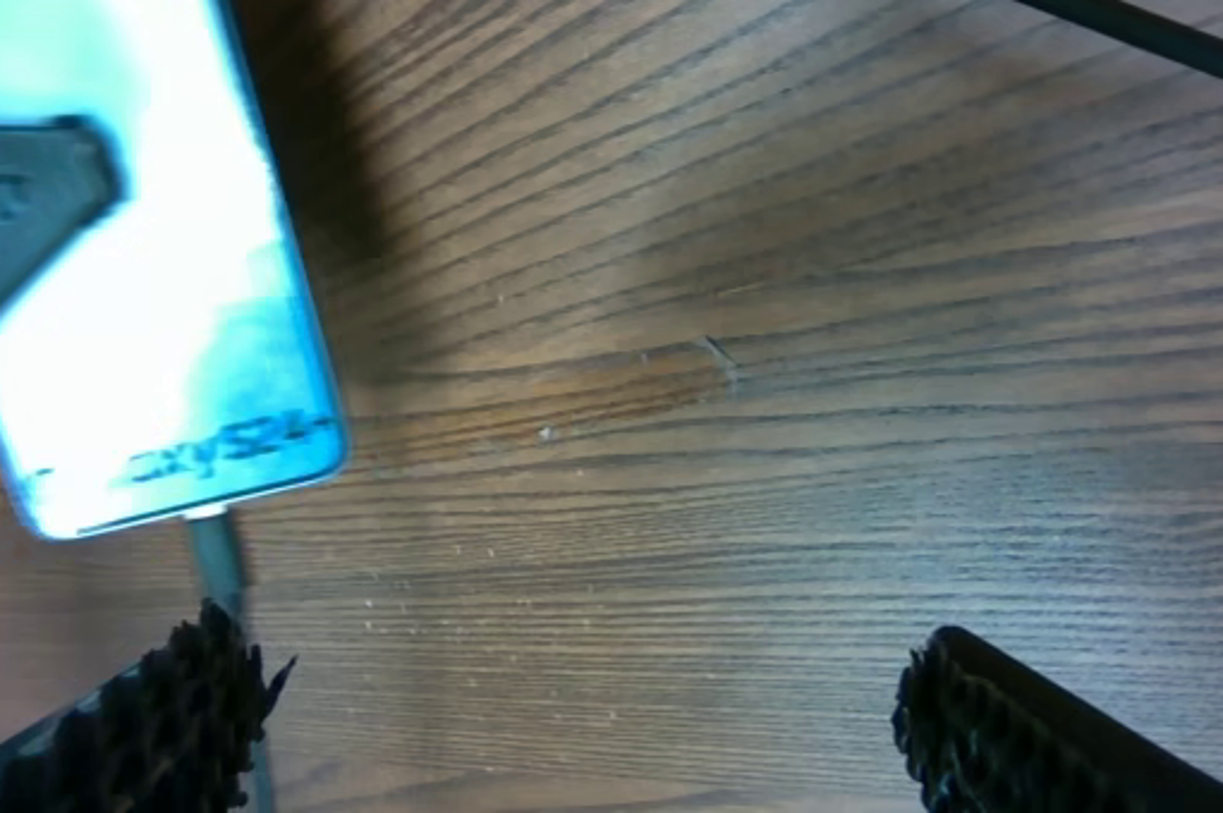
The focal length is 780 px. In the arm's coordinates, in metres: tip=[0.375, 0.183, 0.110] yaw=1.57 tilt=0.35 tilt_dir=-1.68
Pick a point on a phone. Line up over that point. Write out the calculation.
Phone: pixel (149, 381)
Going straight down, the gripper lands at: (764, 352)
Error right in the picture ≈ -0.121 m
Error up in the picture ≈ 0.003 m
Picture right, in the arm's axes = (cos(yaw), sin(yaw)) = (cos(1.57), sin(1.57)) = (0.001, 1.000)
Picture up, in the arm's axes = (-sin(yaw), cos(yaw)) = (-1.000, 0.001)
Move = error right · picture right + error up · picture up = -0.121 · (0.001, 1.000) + 0.003 · (-1.000, 0.001) = (-0.003, -0.121) m
New position = tip + move = (0.375, 0.183) + (-0.003, -0.121) = (0.372, 0.062) m
Length of the move = √((-0.003)² + (-0.121)²) = 0.121 m
Already lined up (within 0.02 m)? 0.121 ≥ 0.02, so no
